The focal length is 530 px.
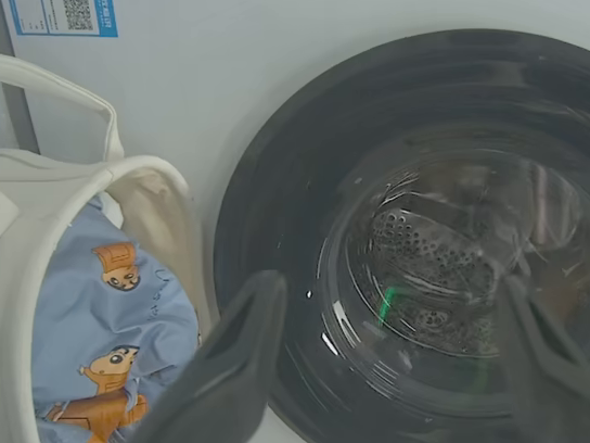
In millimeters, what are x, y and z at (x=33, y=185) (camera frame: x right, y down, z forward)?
(-183, -26, 424)

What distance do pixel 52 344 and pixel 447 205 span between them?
0.357 m

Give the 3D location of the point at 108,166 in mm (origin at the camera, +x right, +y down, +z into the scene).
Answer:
(-134, -40, 429)

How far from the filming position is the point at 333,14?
17.44 inches

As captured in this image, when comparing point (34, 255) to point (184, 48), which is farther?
point (184, 48)

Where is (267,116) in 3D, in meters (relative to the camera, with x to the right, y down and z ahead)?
(-0.023, -0.093, 0.497)

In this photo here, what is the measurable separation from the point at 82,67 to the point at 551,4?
0.416 meters

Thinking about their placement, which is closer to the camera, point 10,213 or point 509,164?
point 10,213

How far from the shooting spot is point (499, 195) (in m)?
0.497

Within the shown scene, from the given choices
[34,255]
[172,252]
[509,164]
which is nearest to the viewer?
[34,255]

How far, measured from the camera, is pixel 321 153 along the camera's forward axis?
468 mm

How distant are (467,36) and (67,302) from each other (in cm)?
36.0

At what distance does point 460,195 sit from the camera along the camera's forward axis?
1.702 ft

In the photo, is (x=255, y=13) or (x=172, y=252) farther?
(x=172, y=252)

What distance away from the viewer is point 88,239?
0.462m

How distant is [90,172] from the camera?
42.7 cm

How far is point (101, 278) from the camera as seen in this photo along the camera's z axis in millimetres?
450

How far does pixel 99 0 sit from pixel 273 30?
15.9cm

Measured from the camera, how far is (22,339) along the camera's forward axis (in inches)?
13.91

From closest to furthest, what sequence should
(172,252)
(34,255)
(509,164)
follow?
1. (34,255)
2. (509,164)
3. (172,252)

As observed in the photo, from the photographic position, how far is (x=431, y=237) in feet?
1.797

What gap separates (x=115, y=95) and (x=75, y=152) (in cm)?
8.3

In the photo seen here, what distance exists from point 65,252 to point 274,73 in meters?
0.218
